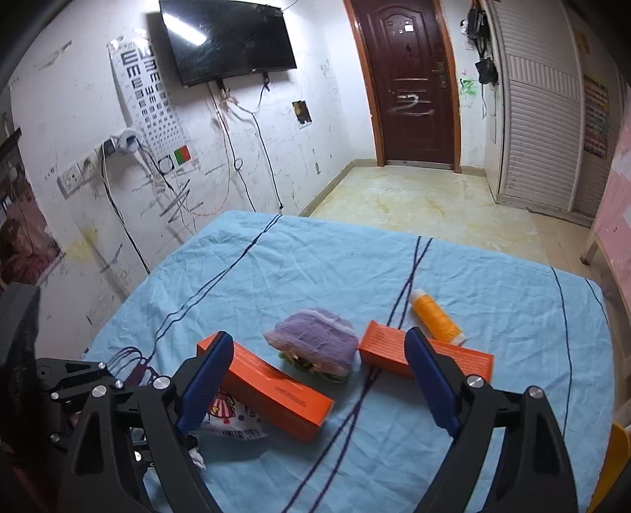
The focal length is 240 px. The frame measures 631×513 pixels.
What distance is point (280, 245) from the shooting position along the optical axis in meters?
0.294

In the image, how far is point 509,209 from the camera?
1433 millimetres

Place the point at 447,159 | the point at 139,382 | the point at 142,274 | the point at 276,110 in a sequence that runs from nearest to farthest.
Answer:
the point at 139,382 < the point at 142,274 < the point at 276,110 < the point at 447,159

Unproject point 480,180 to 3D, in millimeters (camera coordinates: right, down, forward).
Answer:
(1585, -864, 1845)

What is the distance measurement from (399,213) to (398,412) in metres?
1.707

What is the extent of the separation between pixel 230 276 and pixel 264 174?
49.06 inches

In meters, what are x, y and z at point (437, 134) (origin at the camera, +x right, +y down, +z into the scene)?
(1.202, -1.332, 1.916)

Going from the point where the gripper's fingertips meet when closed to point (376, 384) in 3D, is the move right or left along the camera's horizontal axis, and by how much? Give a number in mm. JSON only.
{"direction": "right", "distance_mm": 40}

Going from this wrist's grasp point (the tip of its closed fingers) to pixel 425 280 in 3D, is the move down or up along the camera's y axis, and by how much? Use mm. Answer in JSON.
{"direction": "up", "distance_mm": 26}

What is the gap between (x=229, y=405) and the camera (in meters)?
0.130

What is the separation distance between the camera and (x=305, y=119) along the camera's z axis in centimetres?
160.9

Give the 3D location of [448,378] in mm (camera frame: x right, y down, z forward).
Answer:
(46, 39, 70)

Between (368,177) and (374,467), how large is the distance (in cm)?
240.3

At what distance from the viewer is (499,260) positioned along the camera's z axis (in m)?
0.198

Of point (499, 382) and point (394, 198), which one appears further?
point (394, 198)

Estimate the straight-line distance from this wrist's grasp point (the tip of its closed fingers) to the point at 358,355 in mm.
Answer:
57

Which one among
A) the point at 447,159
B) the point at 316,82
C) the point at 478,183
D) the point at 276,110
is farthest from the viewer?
the point at 447,159

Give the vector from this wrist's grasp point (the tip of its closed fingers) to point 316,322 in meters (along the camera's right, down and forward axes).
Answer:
(-0.001, -0.002, 0.026)

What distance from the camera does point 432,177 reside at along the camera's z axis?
202.3 centimetres

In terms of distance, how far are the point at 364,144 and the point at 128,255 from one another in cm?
240.7

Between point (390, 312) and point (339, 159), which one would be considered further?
point (339, 159)

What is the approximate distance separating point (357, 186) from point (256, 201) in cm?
112.9

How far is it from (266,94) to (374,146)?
1.487 meters

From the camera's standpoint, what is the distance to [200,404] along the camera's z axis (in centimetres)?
7.1

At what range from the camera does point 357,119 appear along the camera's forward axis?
2.161 meters

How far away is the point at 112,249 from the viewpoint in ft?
2.220

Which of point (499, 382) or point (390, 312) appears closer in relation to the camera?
point (499, 382)
